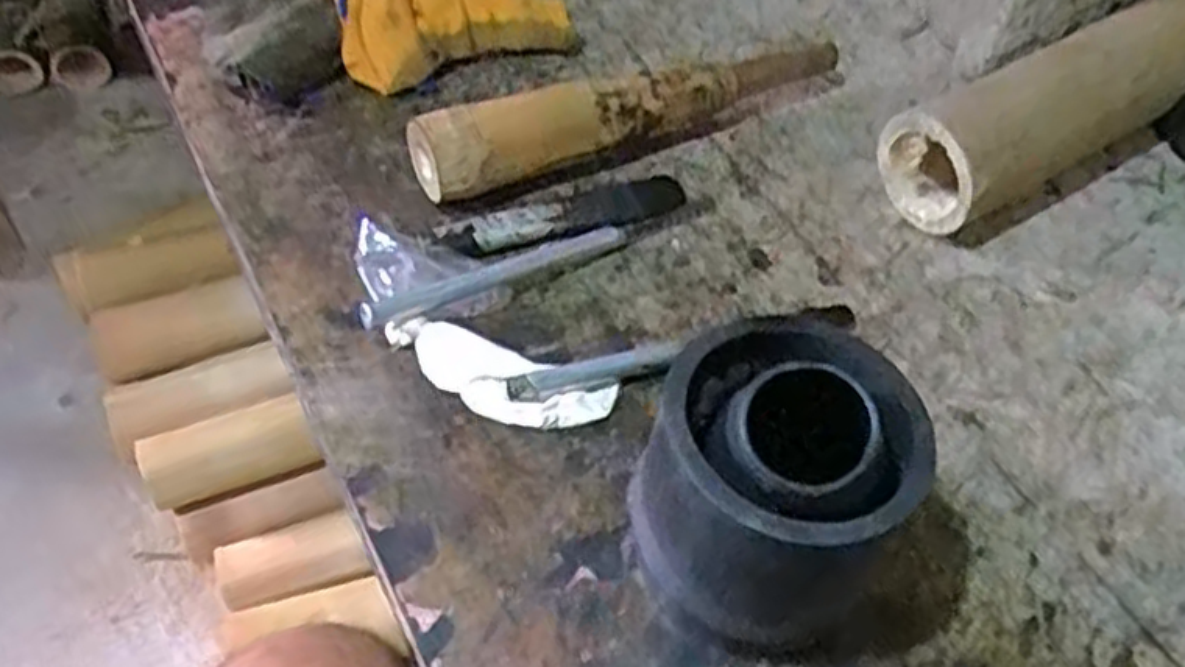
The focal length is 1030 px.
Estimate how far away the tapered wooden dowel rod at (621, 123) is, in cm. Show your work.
Edges: (411, 161), (833, 68)
True size ≈ 25.9 cm
Size in pixels = √((833 - 411)² + (161 - 68)²) = 432 px
Distance = focal length × true size / size in pixels = 1030 × 25.9 / 432 = 61.8 cm
